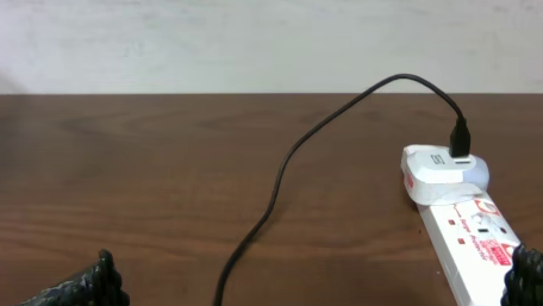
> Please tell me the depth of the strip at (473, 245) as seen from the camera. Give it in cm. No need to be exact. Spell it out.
twenty-nine centimetres
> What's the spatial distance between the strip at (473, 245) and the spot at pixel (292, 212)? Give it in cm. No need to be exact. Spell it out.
sixteen centimetres
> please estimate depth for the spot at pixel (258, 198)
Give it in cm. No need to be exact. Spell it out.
forty centimetres
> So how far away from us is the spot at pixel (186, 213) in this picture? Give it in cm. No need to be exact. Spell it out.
thirty-eight centimetres
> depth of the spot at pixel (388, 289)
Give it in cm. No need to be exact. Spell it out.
twenty-nine centimetres
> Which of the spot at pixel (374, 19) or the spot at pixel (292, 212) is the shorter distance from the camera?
the spot at pixel (292, 212)
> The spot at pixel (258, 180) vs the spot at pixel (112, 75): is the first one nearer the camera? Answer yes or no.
yes
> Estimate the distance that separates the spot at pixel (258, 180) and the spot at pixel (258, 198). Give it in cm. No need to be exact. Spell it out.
three centimetres
